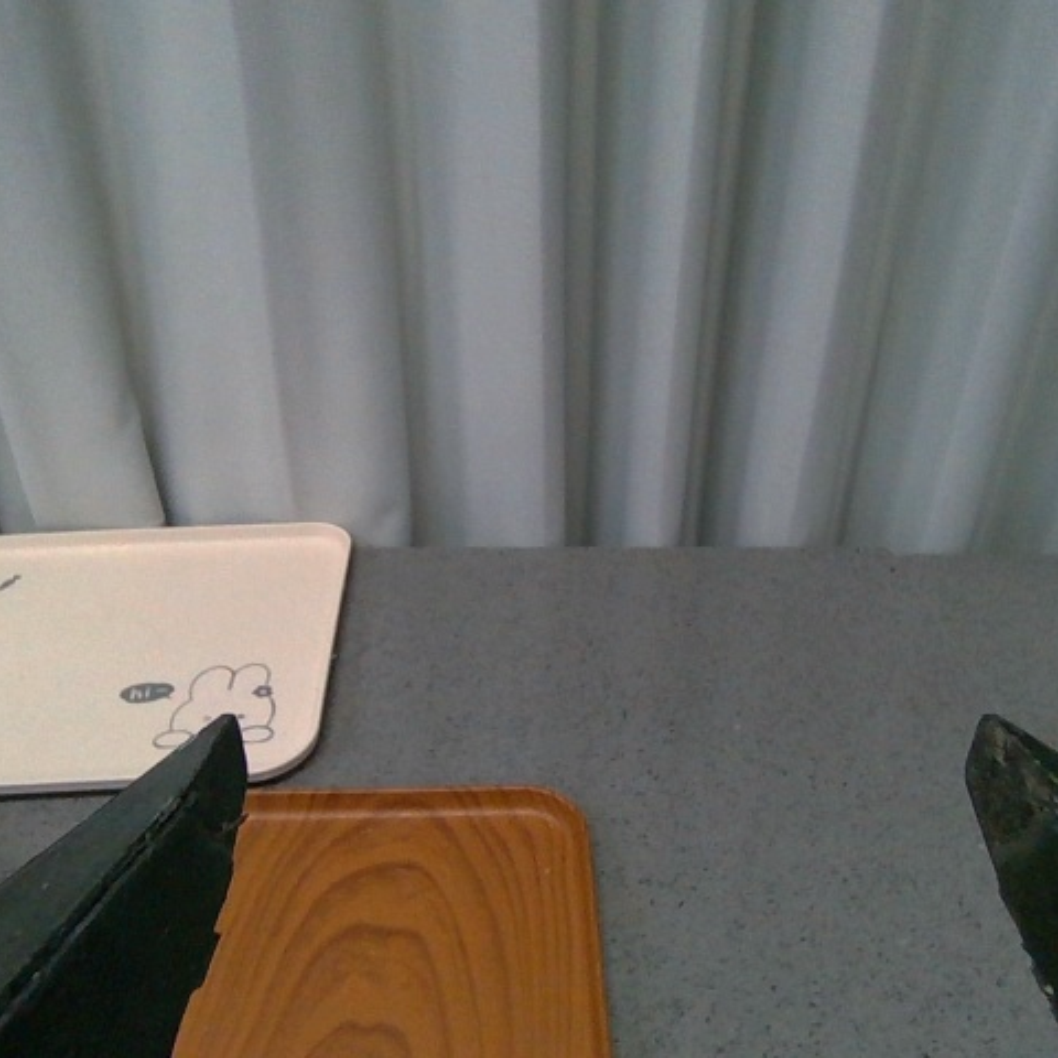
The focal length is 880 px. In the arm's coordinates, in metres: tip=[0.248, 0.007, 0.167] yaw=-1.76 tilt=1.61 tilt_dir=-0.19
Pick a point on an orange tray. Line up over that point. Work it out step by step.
Orange tray: pixel (400, 920)
Spot straight below the gripper: below the image
Gap right in the image ≈ -0.069 m
Gap up in the image ≈ 0.194 m
Image right, in the arm's axes = (cos(yaw), sin(yaw)) = (cos(-1.76), sin(-1.76)) = (-0.188, -0.982)
Image up, in the arm's axes = (-sin(yaw), cos(yaw)) = (0.982, -0.188)
Move = gap right × image right + gap up × image up = -0.069 × (-0.188, -0.982) + 0.194 × (0.982, -0.188) = (0.203, 0.031) m
Goal = tip + move = (0.248, 0.007) + (0.203, 0.031) = (0.451, 0.038) m
Distance to move = √(0.203² + 0.031²) = 0.205 m
Already lined up (within 0.02 m)? 0.205 ≥ 0.02, so no
